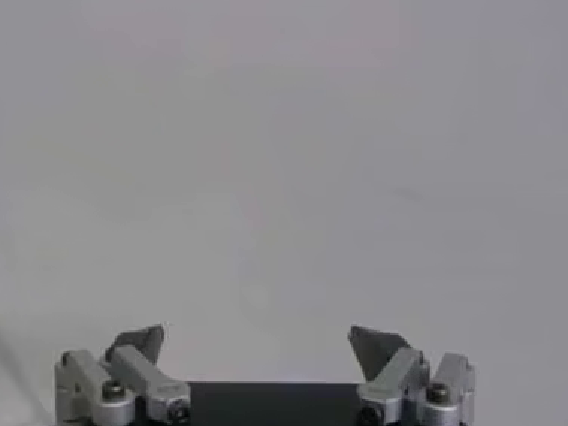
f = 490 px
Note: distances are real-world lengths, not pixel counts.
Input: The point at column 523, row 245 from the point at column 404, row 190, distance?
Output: 0.075 m.
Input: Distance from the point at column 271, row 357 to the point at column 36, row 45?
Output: 0.463 m.
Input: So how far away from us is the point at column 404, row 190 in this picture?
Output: 0.324 m.
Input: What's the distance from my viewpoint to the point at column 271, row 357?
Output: 0.385 m.
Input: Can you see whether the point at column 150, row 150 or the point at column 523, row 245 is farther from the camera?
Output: The point at column 150, row 150.
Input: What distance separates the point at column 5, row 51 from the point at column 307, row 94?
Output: 0.468 m.
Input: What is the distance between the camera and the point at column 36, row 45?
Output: 0.563 m.
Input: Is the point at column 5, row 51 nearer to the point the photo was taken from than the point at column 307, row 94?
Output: No.
